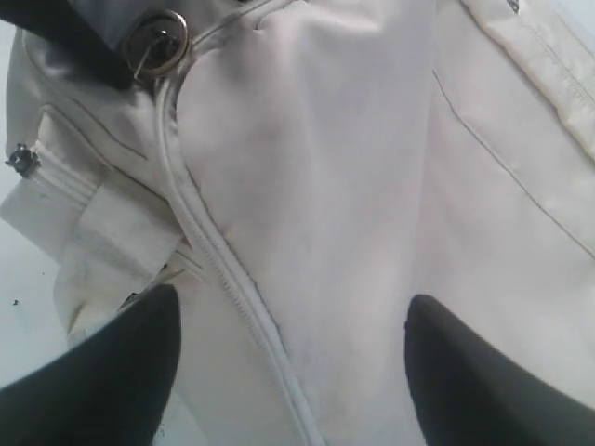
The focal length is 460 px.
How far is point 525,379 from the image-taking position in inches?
3.19

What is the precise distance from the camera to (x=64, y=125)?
16.5 cm

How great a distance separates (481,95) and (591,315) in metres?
0.16

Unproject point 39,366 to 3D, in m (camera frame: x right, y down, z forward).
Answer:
(-0.165, 0.105, 0.296)

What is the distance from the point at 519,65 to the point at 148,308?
0.31 metres

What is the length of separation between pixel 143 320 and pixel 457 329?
6.6 cm

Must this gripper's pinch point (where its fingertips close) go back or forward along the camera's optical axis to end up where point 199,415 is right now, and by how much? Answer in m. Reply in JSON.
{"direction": "forward", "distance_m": 0.165}

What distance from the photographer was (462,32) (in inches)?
12.44

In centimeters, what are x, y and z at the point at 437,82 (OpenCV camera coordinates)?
(9.1, -7.8, 29.9)

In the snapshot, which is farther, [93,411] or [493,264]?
[493,264]

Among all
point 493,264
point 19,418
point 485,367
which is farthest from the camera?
point 493,264

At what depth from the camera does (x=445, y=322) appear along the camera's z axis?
3.99 inches

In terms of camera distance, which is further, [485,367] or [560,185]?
[560,185]

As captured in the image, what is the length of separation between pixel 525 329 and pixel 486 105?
0.472ft

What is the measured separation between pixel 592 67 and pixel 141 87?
314 mm

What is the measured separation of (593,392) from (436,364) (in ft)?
0.81

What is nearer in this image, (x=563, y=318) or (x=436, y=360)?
(x=436, y=360)

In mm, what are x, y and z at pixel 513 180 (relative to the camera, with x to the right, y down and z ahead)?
(138, -14, 295)

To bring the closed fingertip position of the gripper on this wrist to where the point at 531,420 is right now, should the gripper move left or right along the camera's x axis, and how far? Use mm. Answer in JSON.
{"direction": "right", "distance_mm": 35}

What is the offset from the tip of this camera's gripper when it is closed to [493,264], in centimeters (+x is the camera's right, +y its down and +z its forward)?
(12.2, 0.6, 16.5)

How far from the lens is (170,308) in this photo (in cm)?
10.7

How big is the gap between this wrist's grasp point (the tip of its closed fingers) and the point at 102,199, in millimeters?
92

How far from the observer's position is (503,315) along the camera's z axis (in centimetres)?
28.0

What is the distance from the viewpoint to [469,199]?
0.941 feet

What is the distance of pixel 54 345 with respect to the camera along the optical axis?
0.983 feet

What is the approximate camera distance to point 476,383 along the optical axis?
0.08 metres

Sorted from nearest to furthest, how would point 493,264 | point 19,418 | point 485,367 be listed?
point 19,418
point 485,367
point 493,264
